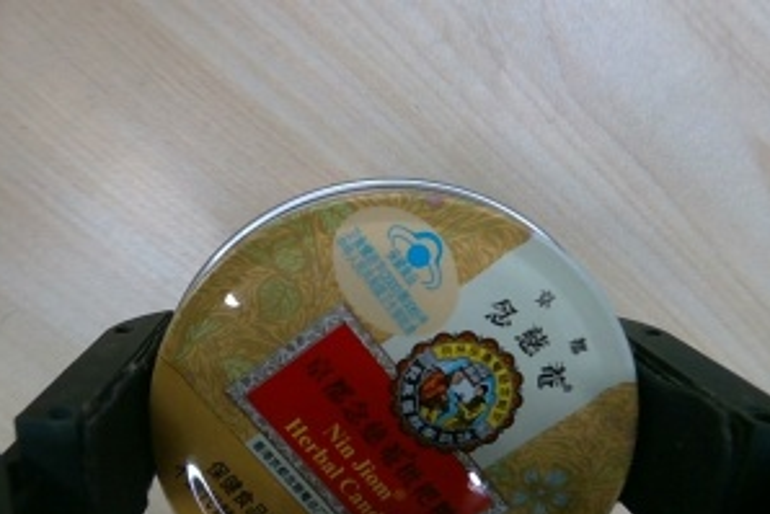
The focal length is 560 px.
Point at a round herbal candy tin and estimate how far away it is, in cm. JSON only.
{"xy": [394, 396], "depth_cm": 6.9}
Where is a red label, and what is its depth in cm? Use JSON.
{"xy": [401, 486], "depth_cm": 7.2}
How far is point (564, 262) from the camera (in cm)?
6.6
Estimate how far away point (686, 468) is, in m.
0.07
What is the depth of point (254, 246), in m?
0.07
